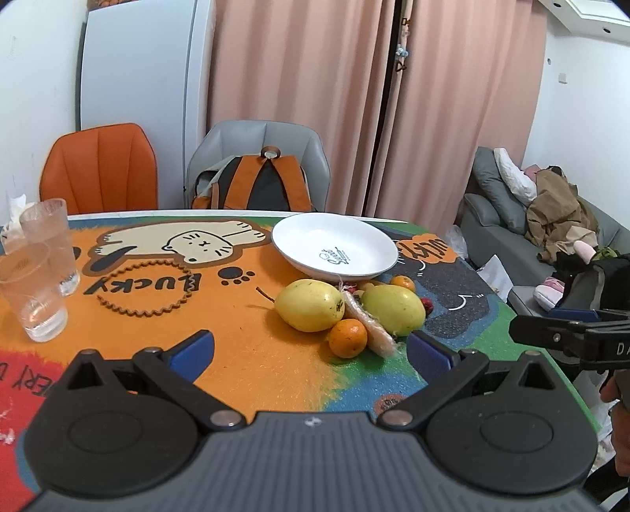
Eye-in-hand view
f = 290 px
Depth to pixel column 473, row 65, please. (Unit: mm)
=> 1407 millimeters
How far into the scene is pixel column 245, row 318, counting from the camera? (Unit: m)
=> 0.341 meters
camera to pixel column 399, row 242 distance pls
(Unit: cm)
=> 58.2 centimeters
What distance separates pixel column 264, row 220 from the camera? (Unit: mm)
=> 579 millimeters
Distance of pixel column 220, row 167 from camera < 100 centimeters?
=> yes
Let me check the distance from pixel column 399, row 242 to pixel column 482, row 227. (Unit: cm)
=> 160.6 centimeters
